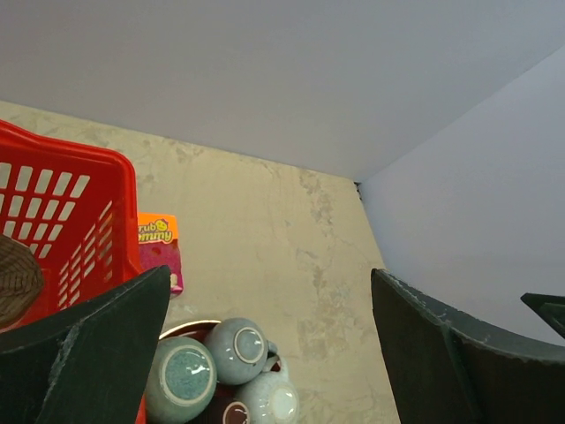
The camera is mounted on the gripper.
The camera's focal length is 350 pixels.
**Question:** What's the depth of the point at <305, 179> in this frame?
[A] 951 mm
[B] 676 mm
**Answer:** A

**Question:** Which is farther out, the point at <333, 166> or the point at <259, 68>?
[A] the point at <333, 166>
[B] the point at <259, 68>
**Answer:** A

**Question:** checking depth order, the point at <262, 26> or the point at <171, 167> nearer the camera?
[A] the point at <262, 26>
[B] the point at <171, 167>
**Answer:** A

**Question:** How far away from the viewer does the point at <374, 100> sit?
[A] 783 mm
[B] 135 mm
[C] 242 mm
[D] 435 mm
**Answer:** A

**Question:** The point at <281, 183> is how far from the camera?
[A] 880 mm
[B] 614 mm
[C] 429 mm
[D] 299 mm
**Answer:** A

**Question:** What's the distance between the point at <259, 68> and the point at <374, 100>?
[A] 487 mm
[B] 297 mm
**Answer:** B

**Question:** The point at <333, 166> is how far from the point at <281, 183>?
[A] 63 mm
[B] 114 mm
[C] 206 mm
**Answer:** C

